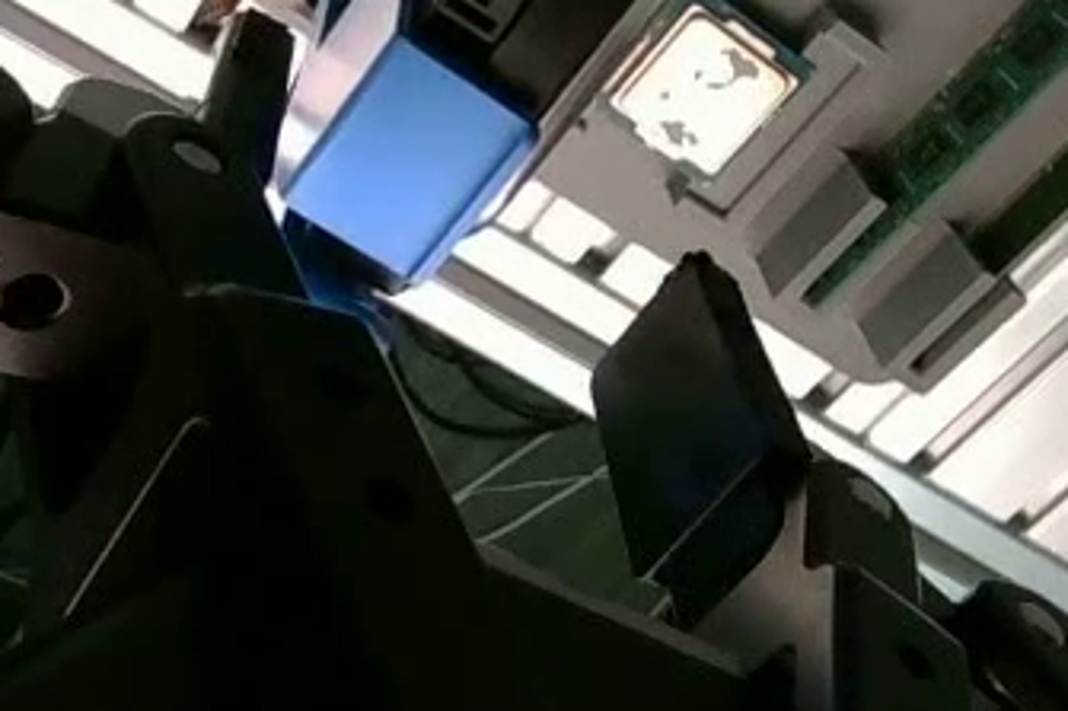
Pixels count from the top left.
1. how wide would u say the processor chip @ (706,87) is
1.4 inches
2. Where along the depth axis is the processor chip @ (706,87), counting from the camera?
11.5 inches
